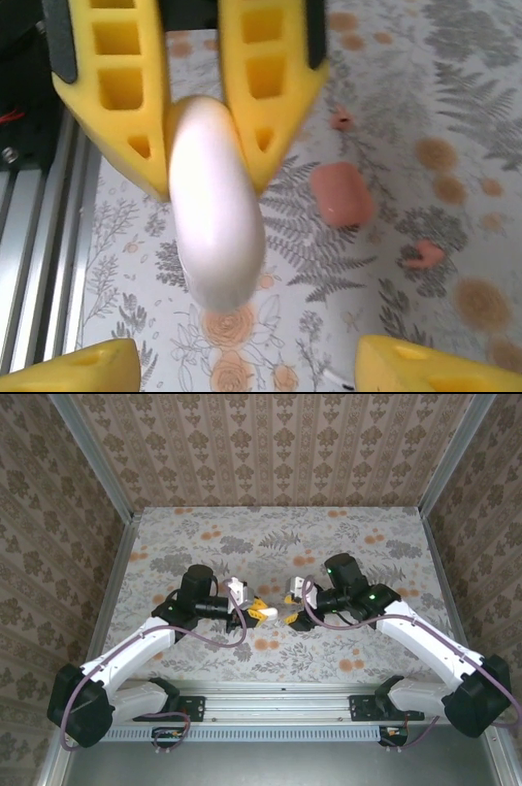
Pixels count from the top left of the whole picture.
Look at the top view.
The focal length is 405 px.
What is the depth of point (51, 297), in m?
0.321
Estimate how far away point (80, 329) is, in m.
0.302
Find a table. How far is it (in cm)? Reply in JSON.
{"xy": [487, 80], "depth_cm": 44.0}
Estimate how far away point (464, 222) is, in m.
0.347
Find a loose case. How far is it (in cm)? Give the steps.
Location: (343, 193)
Endpoints: (330, 163), (353, 225)
Span in the image = sqrt((353 - 330)^2 + (225 - 163)^2) = 66 px
Physical span ≈ 5.9 cm
Depth = focal length * physical span / span in the image = 405 * 5.9 / 66 = 36.2 cm
